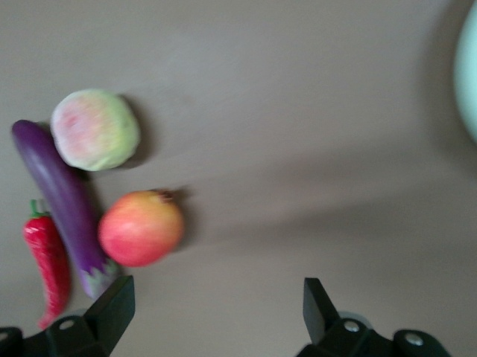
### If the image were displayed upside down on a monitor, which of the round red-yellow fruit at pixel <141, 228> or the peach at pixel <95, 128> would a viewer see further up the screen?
the round red-yellow fruit

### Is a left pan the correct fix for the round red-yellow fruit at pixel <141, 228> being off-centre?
yes

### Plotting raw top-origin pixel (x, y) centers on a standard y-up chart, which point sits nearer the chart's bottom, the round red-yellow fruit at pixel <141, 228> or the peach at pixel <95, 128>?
the peach

